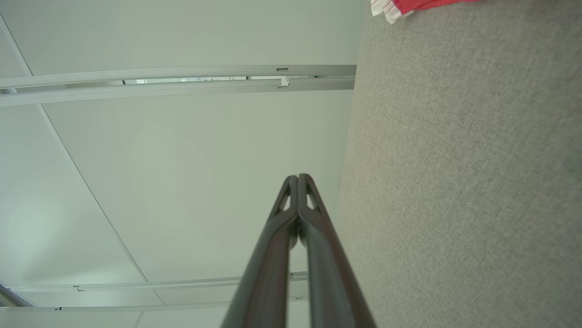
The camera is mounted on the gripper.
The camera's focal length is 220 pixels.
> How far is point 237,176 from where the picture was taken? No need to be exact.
I'd say 85 centimeters.
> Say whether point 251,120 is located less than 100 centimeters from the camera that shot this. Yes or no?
yes
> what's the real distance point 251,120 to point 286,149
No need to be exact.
About 16 centimeters.
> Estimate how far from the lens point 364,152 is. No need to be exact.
Around 33 centimeters.
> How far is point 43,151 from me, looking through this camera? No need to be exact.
Estimated at 72 centimeters.
